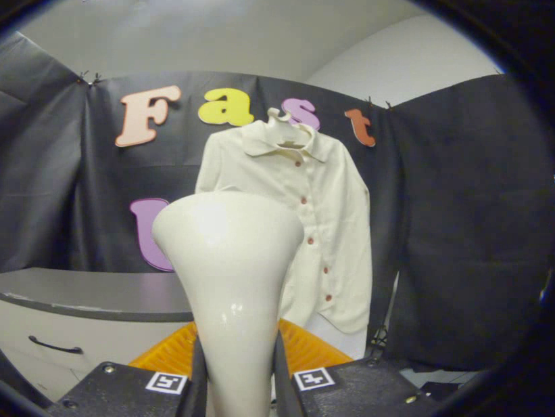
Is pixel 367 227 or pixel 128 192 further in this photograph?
pixel 128 192

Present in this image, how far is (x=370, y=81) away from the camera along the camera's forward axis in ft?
5.049

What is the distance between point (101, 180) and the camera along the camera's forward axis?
589 millimetres

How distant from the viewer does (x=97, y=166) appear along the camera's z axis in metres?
0.577

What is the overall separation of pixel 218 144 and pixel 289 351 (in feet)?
1.556

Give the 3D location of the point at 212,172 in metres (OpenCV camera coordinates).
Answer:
(-0.131, -0.087, 0.436)

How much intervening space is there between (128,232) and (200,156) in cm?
41.0

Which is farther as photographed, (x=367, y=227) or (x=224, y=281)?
(x=367, y=227)

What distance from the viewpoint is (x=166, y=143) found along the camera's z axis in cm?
70.2

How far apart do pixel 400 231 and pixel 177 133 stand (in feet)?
3.819

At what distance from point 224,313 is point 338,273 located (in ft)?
1.393

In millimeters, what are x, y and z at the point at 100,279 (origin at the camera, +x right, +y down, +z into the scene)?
(-385, 175, 349)

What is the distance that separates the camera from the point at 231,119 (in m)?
0.826

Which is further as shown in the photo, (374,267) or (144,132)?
(374,267)

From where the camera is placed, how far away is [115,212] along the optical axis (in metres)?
0.619

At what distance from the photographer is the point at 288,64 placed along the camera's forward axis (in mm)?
2070

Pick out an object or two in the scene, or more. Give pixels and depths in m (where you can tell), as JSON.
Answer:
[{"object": "drawer handle", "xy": [55, 345]}, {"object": "white garment steamer", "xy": [229, 271], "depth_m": 0.104}, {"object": "white hanger", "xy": [285, 130]}, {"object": "cream button-up shirt", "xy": [324, 216], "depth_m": 0.493}]

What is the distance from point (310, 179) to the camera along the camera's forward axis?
505 mm
